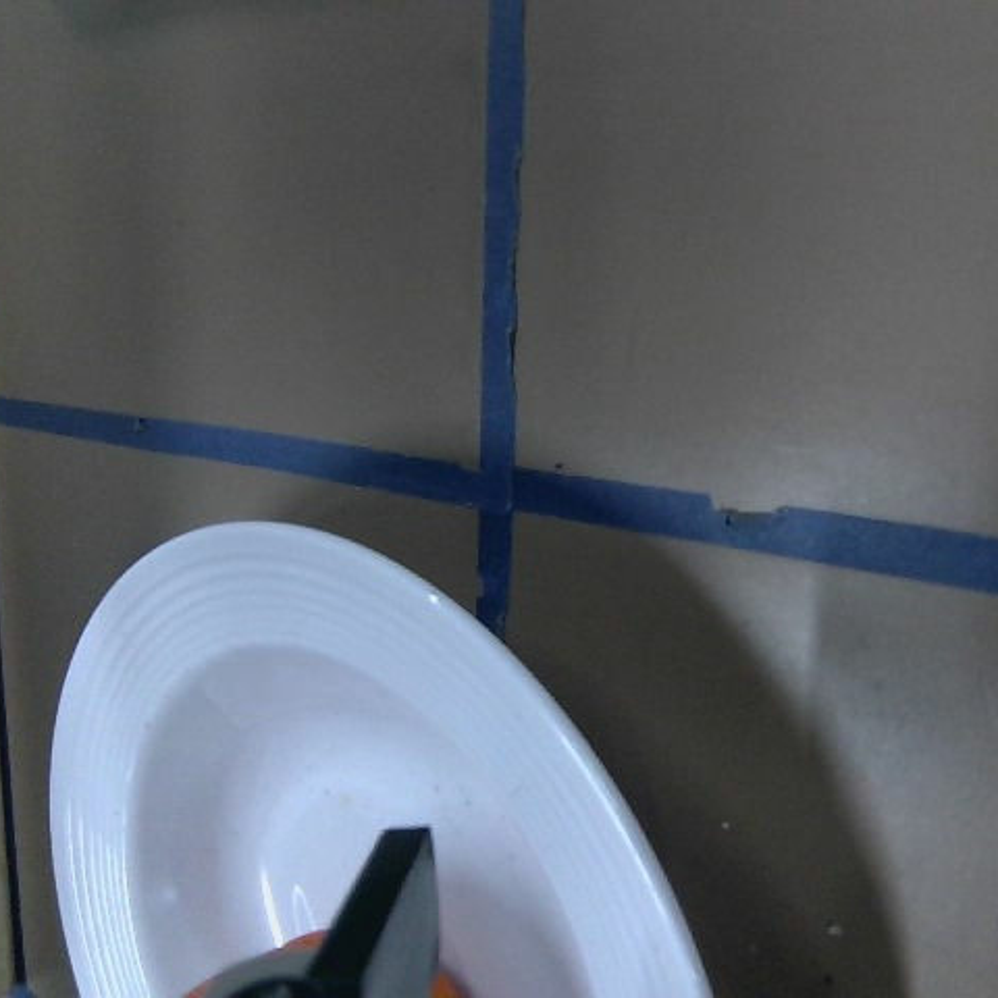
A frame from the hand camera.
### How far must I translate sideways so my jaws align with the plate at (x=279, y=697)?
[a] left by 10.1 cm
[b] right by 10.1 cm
a

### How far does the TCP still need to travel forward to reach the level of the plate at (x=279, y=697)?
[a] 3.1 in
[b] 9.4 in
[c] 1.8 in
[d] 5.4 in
a

